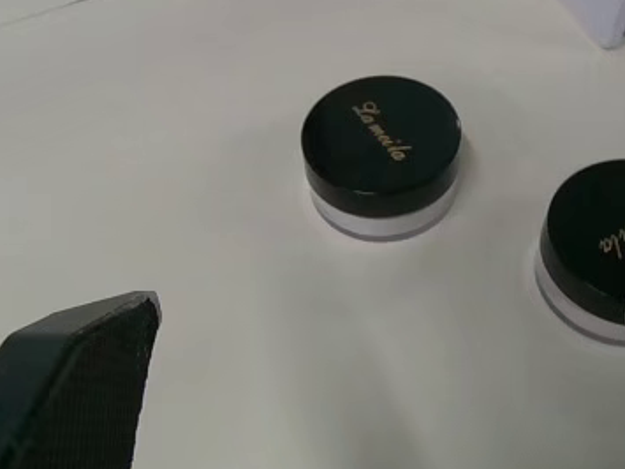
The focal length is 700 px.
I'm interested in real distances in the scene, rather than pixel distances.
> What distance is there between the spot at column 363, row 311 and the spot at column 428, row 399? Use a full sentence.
Measured point to point, the spot at column 363, row 311 and the spot at column 428, row 399 are 3.6cm apart.
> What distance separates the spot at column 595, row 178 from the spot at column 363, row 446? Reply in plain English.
Straight-line distance, the spot at column 595, row 178 to the spot at column 363, row 446: 10.8cm.
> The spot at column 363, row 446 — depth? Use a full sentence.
The camera is separated from the spot at column 363, row 446 by 19.4cm.
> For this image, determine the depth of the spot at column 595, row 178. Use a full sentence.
From the lens, the spot at column 595, row 178 is about 21.0cm away.
